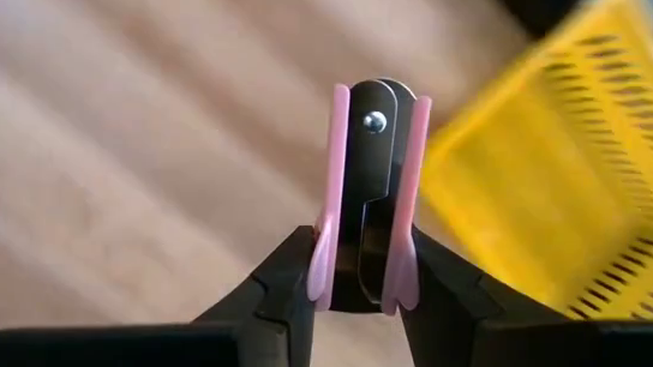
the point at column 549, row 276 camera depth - 226 mm
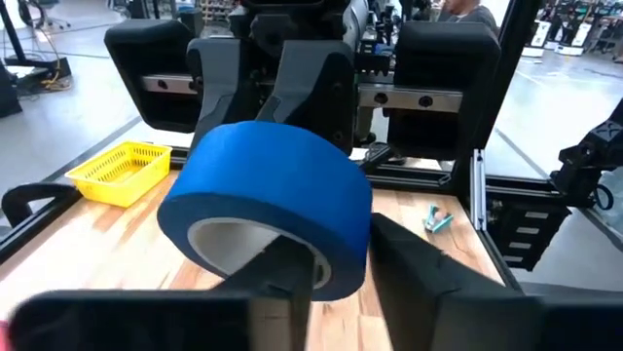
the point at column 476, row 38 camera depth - 118 mm
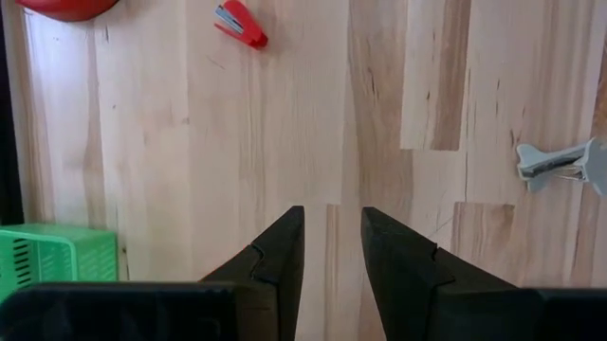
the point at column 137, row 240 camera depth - 292 mm
